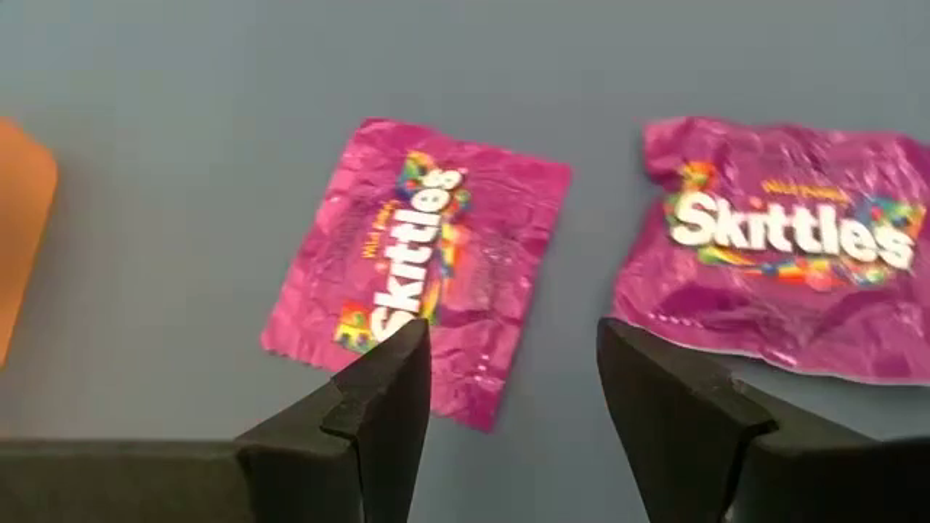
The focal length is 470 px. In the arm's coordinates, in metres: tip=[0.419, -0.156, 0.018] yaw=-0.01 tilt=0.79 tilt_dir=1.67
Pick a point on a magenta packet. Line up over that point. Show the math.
Magenta packet: pixel (427, 238)
Going straight down, the gripper lands at: (514, 365)
Gap right in the picture: about -0.024 m
Gap up in the picture: about 0.037 m
Picture right, in the arm's axes = (cos(yaw), sin(yaw)) = (cos(-0.01), sin(-0.01)) = (1.000, -0.010)
Picture up, in the arm's axes = (-sin(yaw), cos(yaw)) = (0.010, 1.000)
Move = gap right * picture right + gap up * picture up = -0.024 * (1.000, -0.010) + 0.037 * (0.010, 1.000) = (-0.024, 0.037) m
Goal = tip + move = (0.419, -0.156) + (-0.024, 0.037) = (0.395, -0.119) m
Length of the move = sqrt((-0.024)^2 + 0.037^2) = 0.044 m
Lined up before the move (within 0.02 m)? 0.044 >= 0.02, so no
